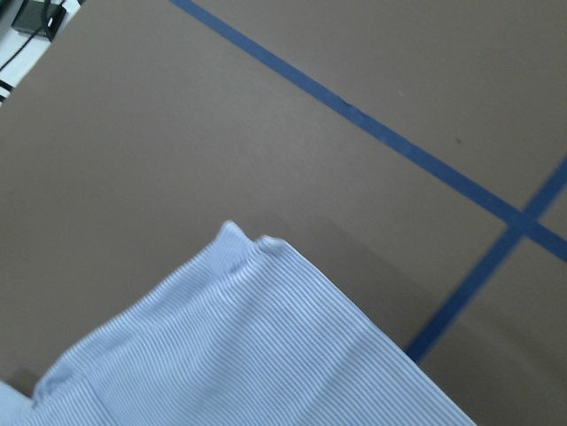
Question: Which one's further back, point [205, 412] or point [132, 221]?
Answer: point [132, 221]

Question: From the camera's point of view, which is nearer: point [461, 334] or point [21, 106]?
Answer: point [461, 334]

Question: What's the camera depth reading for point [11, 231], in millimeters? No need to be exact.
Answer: 338 mm

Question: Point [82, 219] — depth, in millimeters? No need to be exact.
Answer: 320 mm

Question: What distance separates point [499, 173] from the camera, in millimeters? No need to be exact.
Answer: 240 mm

